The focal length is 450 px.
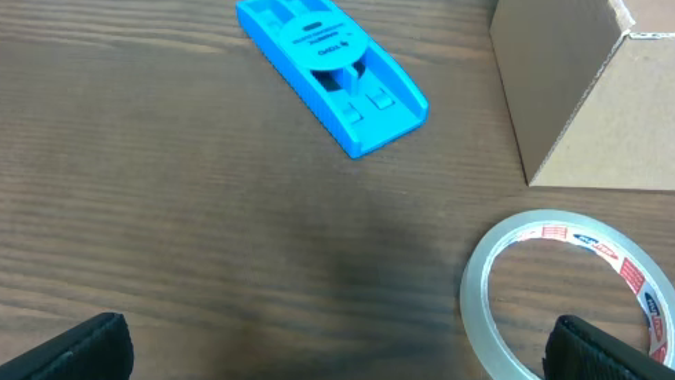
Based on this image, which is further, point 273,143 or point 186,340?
point 273,143

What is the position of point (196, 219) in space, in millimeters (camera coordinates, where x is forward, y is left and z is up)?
(225, 71, -15)

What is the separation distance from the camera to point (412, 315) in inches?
7.87

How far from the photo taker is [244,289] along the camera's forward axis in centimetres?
20.5

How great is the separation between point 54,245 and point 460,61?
10.17 inches

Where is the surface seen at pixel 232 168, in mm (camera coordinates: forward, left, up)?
(243, 57, 12)

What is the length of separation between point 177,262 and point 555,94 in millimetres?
195

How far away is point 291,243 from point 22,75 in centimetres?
21.5

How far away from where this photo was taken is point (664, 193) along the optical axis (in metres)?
0.24

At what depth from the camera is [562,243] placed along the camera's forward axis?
8.67 inches

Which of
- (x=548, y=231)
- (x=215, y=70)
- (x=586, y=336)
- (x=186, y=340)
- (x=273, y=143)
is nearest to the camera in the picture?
(x=586, y=336)

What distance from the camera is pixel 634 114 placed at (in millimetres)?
192

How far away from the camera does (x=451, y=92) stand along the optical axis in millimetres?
277

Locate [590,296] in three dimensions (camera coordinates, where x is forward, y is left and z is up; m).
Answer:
(0.206, -0.116, -0.049)

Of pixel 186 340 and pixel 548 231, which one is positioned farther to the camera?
pixel 548 231

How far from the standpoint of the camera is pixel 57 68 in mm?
286

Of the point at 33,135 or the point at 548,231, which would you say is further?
the point at 33,135

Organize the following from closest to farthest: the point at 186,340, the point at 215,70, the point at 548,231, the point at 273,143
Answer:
the point at 186,340 → the point at 548,231 → the point at 273,143 → the point at 215,70

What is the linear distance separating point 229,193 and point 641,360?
0.20 meters

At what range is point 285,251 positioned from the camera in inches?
8.53

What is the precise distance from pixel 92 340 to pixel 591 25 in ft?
0.65

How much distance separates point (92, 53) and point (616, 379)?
1.076ft

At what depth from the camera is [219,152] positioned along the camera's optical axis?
249 mm
